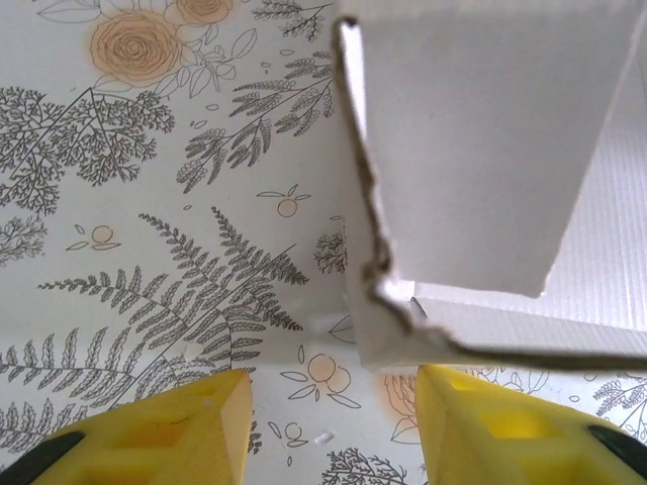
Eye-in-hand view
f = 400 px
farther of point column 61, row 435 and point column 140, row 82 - Point column 140, row 82
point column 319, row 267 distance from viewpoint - 16.3 cm
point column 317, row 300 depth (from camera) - 15.9 cm
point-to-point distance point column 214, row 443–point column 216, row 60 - 17.1 cm
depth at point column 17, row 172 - 15.4 cm
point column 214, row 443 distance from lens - 6.8 cm
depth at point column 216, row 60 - 18.4 cm
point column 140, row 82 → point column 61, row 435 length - 15.7 cm
